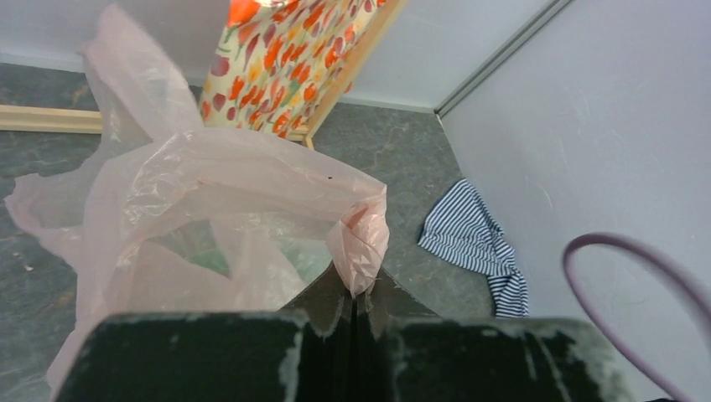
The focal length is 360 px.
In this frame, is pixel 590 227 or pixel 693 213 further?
pixel 590 227

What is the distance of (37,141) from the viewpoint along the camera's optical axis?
51.6 cm

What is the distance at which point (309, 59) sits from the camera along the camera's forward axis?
21.14 inches

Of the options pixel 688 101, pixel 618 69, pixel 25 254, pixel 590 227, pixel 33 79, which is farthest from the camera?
pixel 590 227

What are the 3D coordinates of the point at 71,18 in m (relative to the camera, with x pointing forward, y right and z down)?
(0.530, -0.427, -0.272)

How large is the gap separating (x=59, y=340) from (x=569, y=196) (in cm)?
90.8

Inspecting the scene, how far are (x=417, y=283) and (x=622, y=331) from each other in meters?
0.411

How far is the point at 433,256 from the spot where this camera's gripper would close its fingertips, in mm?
675

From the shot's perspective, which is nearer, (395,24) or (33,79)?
(33,79)

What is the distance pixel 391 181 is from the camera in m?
0.831

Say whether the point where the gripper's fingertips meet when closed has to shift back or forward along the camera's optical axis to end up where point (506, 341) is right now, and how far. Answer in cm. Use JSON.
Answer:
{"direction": "back", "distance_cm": 11.7}

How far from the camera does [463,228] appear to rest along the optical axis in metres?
0.869

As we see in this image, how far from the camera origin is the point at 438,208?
86.2 cm

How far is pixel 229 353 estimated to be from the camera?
31mm

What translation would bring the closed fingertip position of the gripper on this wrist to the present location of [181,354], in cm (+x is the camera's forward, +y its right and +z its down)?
(-11.8, -1.4, -0.5)

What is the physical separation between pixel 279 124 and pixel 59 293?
385 mm

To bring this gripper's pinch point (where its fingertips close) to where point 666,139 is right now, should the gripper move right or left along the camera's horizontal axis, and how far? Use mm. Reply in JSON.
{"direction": "right", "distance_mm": 543}

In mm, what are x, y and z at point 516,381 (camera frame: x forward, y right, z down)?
(30, 13, 15)

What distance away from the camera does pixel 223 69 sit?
0.333 metres

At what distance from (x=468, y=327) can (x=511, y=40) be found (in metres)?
0.973

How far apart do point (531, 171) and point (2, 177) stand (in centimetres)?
95.4

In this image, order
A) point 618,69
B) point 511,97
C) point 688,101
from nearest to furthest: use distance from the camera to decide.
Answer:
point 688,101 < point 618,69 < point 511,97

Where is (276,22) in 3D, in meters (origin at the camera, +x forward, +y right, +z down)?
(0.346, -0.082, -0.173)

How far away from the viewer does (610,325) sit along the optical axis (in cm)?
72.7

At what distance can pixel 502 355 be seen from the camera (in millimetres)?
31

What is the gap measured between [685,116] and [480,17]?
41.9 centimetres

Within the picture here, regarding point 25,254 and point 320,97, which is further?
point 320,97
